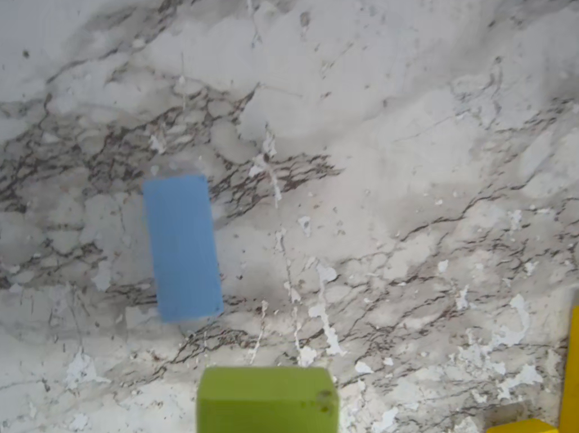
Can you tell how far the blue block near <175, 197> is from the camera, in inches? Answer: about 6.7 inches
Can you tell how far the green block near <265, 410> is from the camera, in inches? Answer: about 3.0 inches
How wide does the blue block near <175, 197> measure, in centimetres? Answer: about 2.8 centimetres
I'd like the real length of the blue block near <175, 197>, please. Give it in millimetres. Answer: about 60 millimetres
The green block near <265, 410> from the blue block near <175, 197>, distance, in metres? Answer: about 0.117 metres
